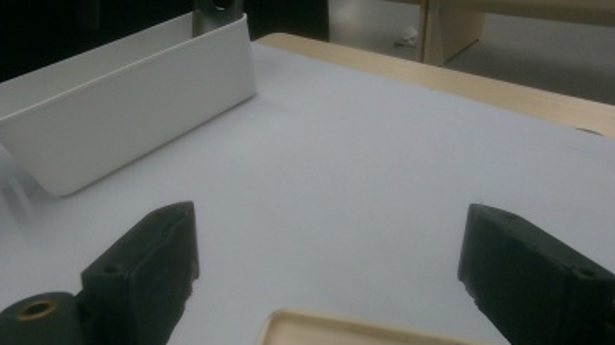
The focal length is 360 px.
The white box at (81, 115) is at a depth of 32.6 centimetres.
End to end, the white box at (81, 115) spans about 26.1 centimetres.
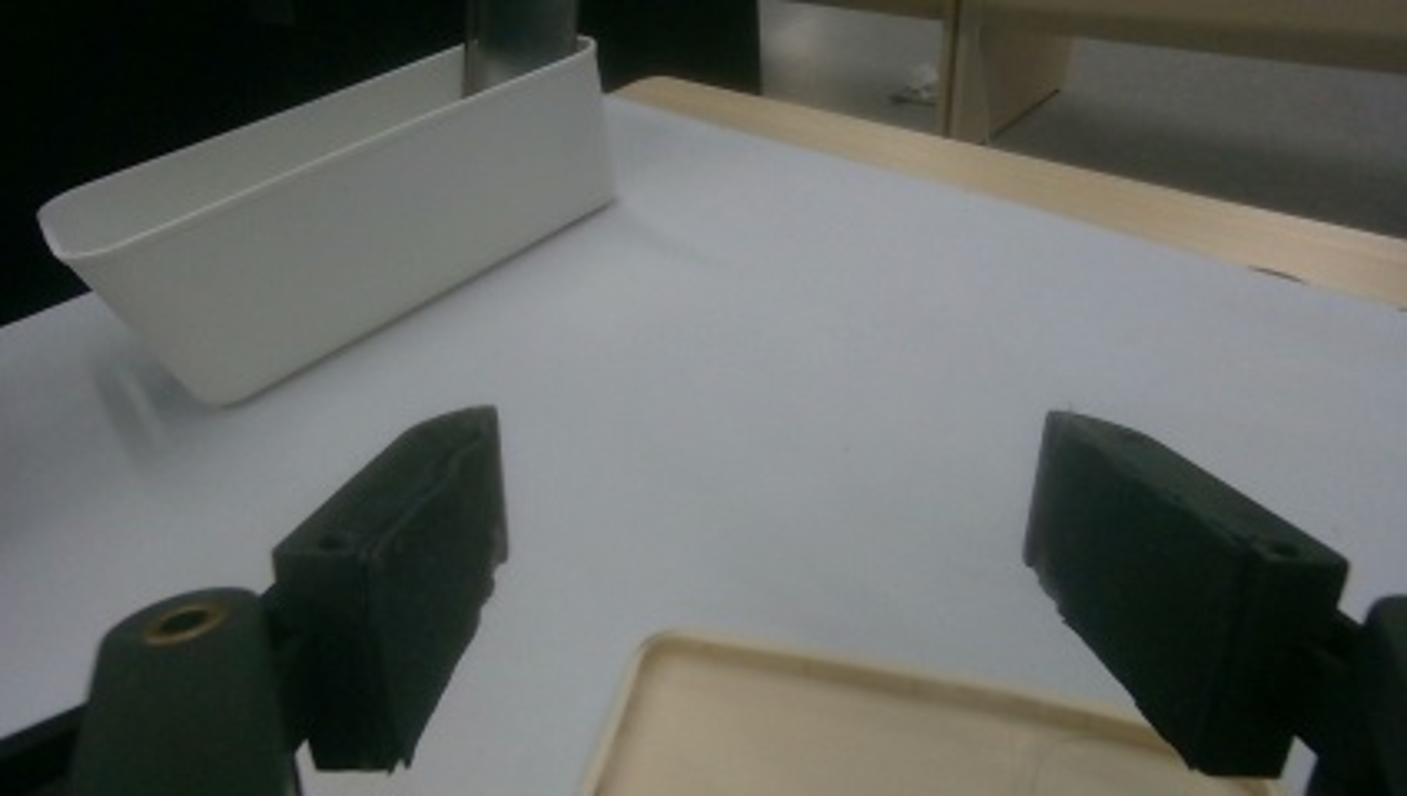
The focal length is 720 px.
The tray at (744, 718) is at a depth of 21.0 centimetres.
